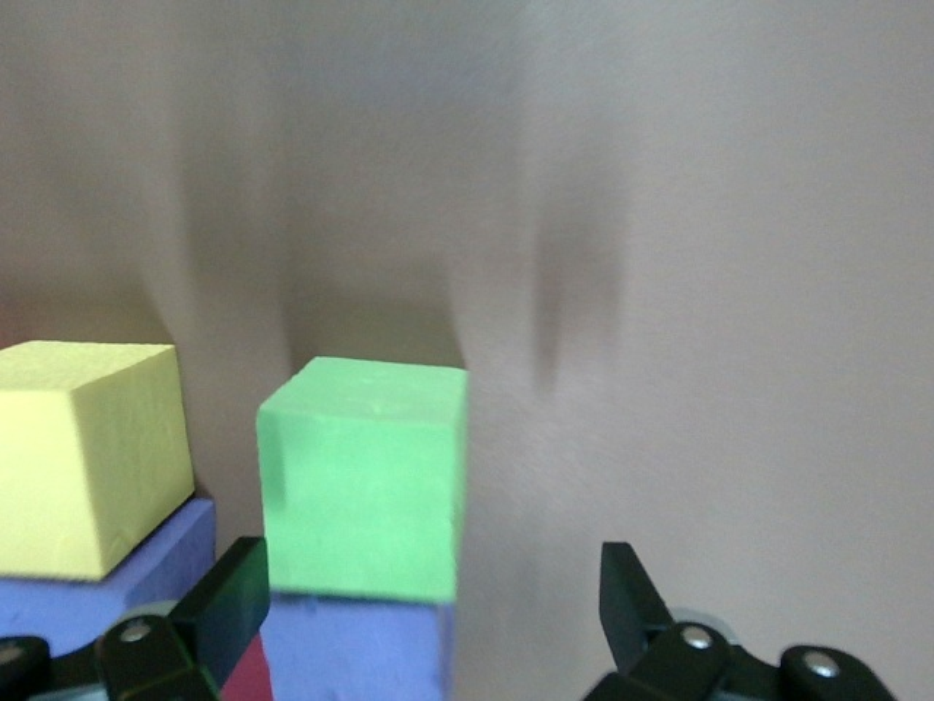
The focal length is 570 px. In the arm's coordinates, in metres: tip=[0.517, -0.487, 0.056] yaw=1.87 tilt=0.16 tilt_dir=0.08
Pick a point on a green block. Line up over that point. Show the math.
Green block: pixel (367, 479)
Where the gripper would land: (436, 570)
Gap right in the picture: about -0.018 m
Gap up in the picture: about 0.029 m
Picture right, in the arm's axes = (cos(yaw), sin(yaw)) = (cos(1.87), sin(1.87)) = (-0.295, 0.956)
Picture up, in the arm's axes = (-sin(yaw), cos(yaw)) = (-0.956, -0.295)
Move = gap right * picture right + gap up * picture up = -0.018 * (-0.295, 0.956) + 0.029 * (-0.956, -0.295) = (-0.022, -0.026) m
New position = tip + move = (0.517, -0.487) + (-0.022, -0.026) = (0.495, -0.513) m
Length of the move = sqrt((-0.022)^2 + (-0.026)^2) = 0.034 m
Lined up already (within 0.02 m)? 0.034 >= 0.02, so no
